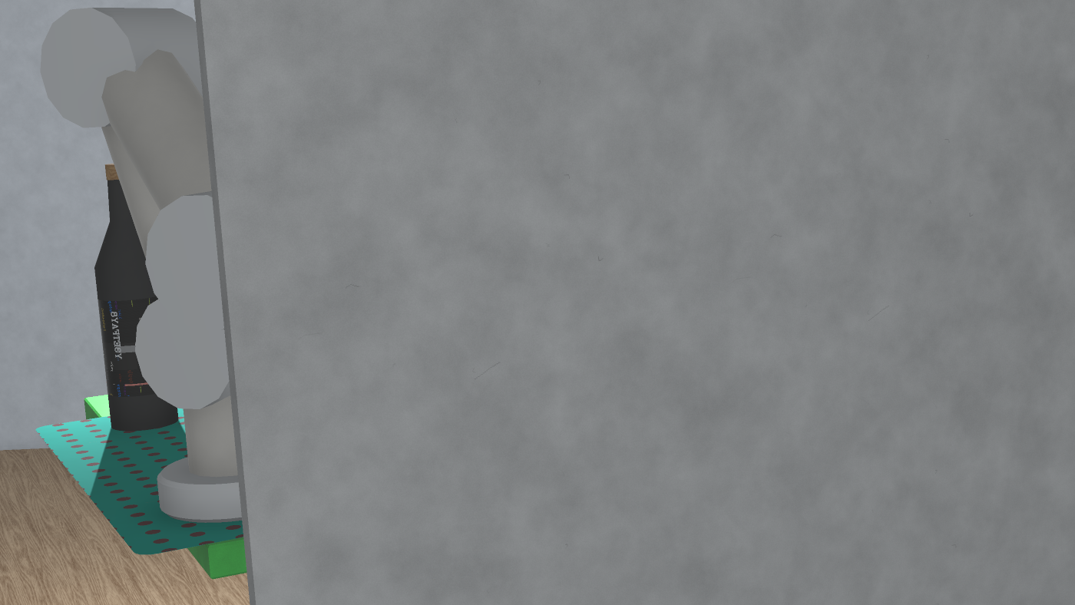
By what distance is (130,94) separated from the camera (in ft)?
4.270

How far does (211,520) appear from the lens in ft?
4.436

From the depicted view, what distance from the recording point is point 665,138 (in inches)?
46.58

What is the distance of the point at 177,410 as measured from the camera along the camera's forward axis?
183.0 cm

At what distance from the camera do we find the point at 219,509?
1349 mm

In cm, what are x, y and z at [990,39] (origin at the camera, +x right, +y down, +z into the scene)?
(38.6, -22.4, 130.2)

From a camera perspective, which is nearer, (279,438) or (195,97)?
(279,438)

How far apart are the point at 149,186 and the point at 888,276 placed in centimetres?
62.3

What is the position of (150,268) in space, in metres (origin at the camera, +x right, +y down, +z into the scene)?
(-0.299, -0.026, 1.177)

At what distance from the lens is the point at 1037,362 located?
53.78 inches

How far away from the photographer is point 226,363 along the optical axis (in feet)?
4.356

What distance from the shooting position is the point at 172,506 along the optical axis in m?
1.367

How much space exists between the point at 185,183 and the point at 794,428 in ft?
1.754

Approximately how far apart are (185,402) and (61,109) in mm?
283

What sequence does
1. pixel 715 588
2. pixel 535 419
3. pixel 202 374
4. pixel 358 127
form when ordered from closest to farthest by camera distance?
pixel 358 127, pixel 535 419, pixel 715 588, pixel 202 374

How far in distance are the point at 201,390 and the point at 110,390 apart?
0.442m
